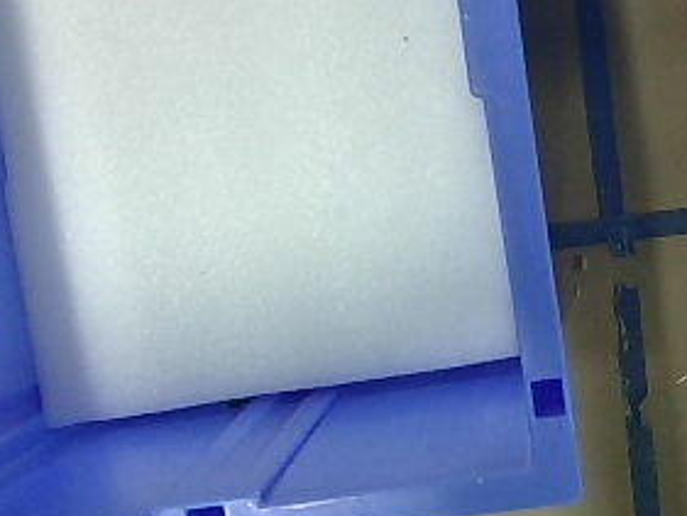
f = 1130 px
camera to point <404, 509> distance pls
30.2 centimeters
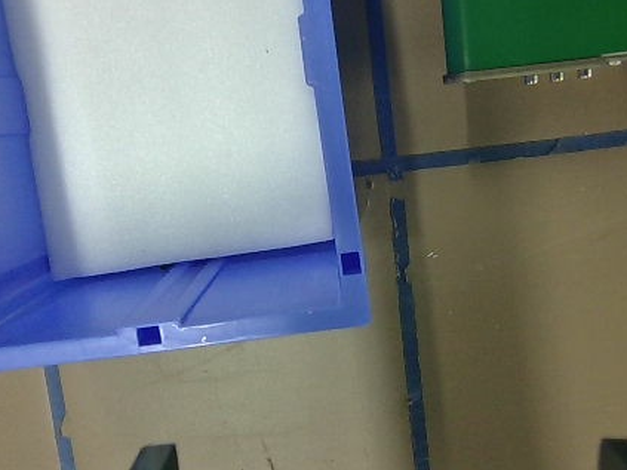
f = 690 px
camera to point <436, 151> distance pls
43.1 centimeters
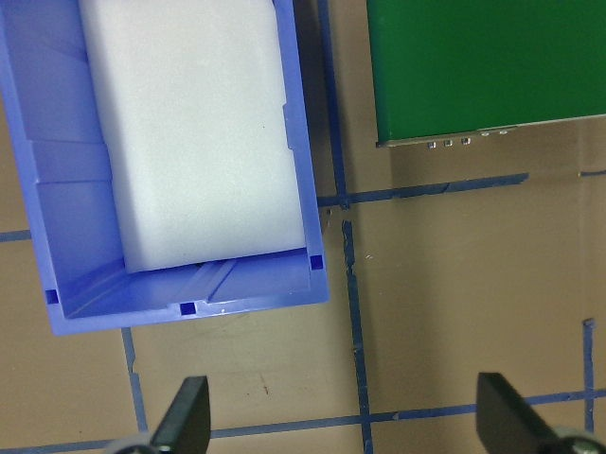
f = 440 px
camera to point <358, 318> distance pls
45.5 centimeters
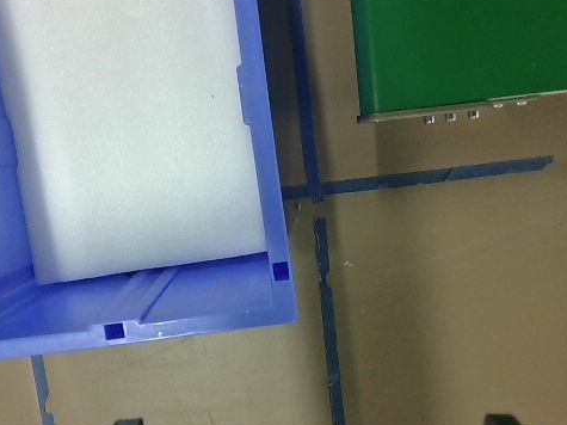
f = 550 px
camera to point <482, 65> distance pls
35.0 centimeters
